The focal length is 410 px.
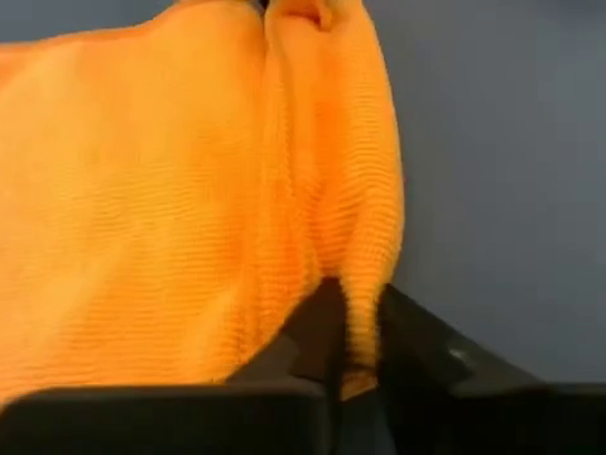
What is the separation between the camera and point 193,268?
0.115m

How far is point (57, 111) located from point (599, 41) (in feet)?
0.603

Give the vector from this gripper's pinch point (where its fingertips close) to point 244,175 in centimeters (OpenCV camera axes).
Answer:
(-3.2, -3.6, 1.7)

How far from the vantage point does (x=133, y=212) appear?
0.127m

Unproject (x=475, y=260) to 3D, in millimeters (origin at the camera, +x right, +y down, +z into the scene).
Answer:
(45, 9, 104)

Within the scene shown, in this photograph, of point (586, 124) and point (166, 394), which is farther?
point (586, 124)

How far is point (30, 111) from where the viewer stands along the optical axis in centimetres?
15.0

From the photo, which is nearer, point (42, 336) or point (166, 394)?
point (166, 394)

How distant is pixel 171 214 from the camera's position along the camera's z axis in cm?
12.4

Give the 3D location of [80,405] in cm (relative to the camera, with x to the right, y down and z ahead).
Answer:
(-2.0, 1.6, 3.6)

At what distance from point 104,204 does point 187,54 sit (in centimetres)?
6.2

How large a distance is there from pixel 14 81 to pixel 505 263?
0.181 metres

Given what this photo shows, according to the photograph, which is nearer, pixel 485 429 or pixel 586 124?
pixel 485 429

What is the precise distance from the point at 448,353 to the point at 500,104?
8.7 centimetres

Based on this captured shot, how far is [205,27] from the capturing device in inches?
5.93

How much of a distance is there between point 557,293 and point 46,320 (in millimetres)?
136

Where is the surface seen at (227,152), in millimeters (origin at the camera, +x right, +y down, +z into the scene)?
(-24, -24, 131)

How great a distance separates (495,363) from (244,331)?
59mm

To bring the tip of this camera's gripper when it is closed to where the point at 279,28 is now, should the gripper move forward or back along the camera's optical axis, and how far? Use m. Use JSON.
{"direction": "forward", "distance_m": 0.029}

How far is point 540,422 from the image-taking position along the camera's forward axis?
0.123 ft

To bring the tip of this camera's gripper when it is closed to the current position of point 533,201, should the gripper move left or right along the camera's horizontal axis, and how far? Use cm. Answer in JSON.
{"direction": "right", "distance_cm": 4.8}

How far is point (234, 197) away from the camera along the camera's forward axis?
0.403 ft

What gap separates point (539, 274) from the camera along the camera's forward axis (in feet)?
0.330

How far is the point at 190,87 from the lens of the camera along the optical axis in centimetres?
14.4

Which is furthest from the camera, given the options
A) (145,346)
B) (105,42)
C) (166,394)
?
(105,42)

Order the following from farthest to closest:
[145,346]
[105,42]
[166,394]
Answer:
[105,42]
[145,346]
[166,394]

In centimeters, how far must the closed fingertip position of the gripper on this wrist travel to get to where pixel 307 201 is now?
3.0
